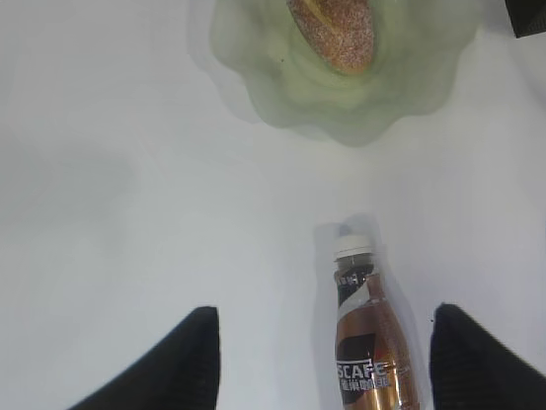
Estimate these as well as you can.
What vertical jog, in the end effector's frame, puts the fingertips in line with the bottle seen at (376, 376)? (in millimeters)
down 168 mm
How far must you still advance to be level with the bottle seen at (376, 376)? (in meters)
around 0.189 m
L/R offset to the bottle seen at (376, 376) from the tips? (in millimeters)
right 41 mm
